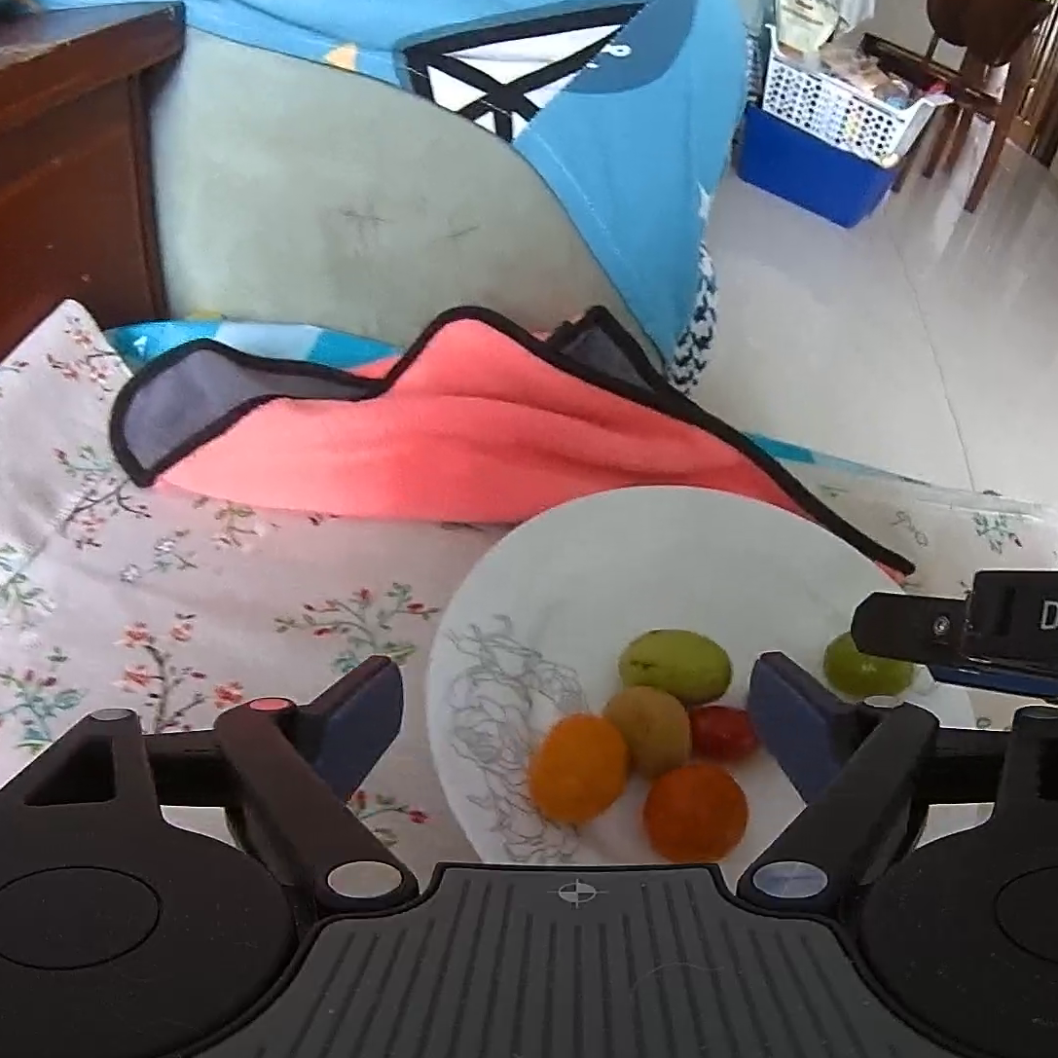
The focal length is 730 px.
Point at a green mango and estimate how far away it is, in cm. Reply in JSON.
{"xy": [688, 665], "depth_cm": 23.3}
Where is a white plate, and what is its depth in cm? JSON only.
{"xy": [537, 630], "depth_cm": 25.7}
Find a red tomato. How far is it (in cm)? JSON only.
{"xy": [721, 731], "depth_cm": 22.5}
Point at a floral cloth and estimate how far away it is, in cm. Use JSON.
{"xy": [18, 591], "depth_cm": 22.7}
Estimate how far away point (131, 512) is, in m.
0.268
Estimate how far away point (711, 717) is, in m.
0.228
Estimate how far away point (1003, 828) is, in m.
0.062
